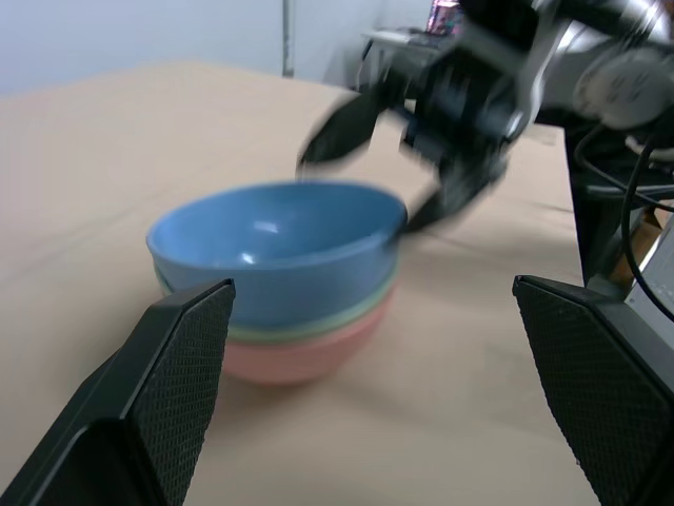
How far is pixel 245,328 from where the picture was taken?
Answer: 0.176 meters.
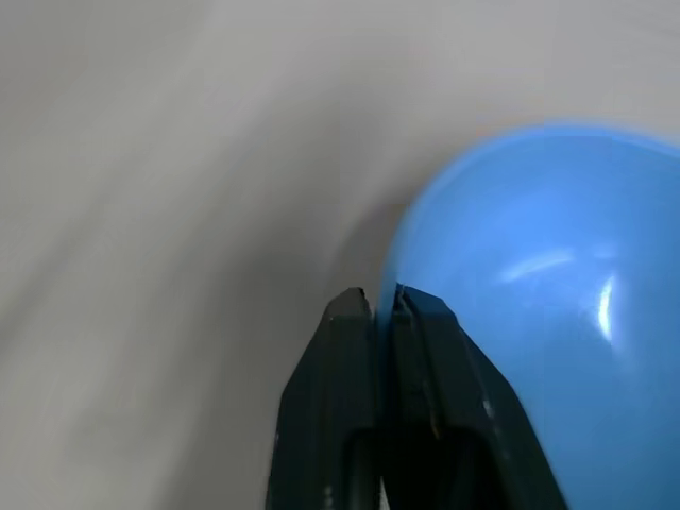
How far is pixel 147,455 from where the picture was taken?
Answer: 0.117 meters.
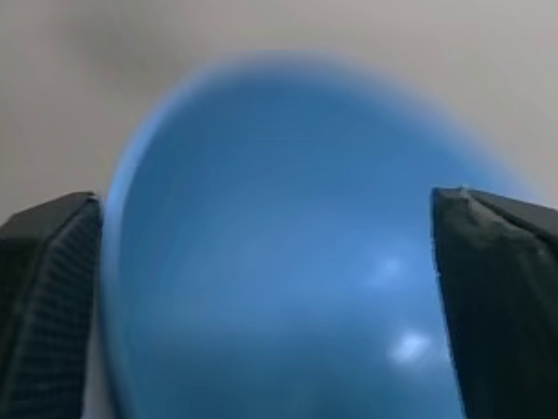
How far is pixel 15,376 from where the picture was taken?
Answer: 0.063 meters.
